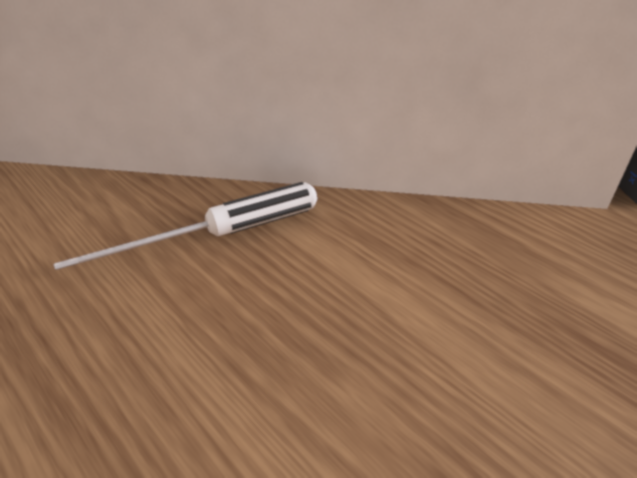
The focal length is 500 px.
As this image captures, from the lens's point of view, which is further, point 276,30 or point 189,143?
point 189,143

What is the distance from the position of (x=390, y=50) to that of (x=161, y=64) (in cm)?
11.6

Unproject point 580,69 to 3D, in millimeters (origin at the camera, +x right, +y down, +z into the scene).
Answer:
(120, -78, 228)

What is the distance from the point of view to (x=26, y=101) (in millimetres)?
280

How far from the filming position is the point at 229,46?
9.59 inches

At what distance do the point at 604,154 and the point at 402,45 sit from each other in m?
0.118

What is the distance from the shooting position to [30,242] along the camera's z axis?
0.249m

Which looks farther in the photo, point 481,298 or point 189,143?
point 189,143

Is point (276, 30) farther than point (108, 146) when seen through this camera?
No

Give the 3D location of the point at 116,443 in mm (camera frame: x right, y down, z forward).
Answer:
(-68, 69, 168)

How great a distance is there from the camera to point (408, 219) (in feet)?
0.867

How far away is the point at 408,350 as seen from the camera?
19.8 centimetres

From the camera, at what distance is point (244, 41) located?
24.1 centimetres

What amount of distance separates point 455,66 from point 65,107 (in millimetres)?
212

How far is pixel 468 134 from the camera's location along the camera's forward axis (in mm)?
256

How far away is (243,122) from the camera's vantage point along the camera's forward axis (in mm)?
269

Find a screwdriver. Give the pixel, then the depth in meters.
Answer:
(230,217), 0.245 meters

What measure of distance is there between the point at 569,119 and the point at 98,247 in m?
0.241
